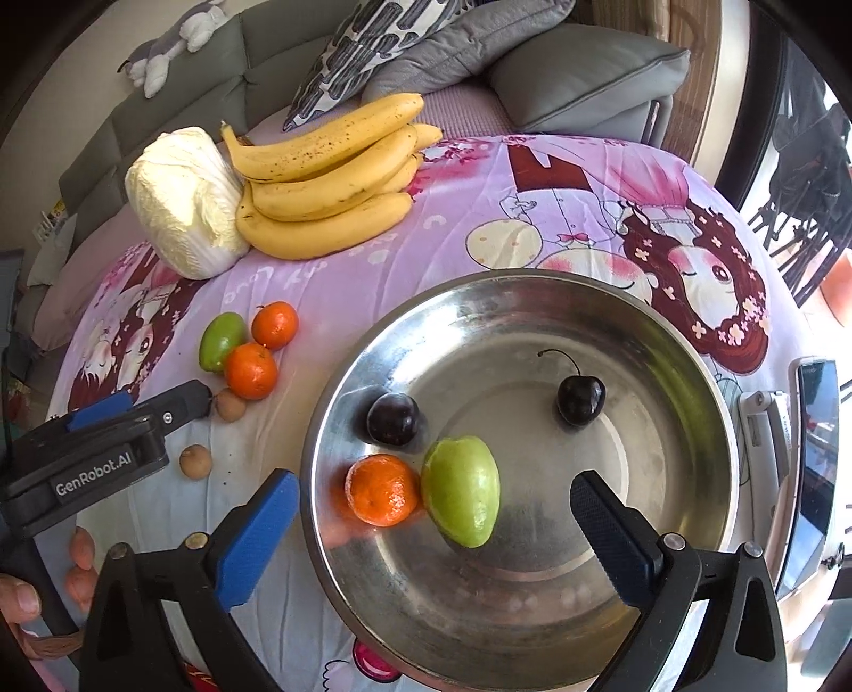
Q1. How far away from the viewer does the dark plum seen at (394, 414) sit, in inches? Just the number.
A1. 6.7

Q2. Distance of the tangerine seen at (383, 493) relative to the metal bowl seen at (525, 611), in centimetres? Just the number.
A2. 9.9

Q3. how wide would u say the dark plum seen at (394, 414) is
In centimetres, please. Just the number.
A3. 2.8

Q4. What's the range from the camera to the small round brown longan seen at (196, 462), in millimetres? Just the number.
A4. 180

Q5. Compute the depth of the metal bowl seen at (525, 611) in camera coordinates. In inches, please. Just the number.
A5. 5.2

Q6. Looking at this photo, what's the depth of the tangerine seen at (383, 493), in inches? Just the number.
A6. 5.7

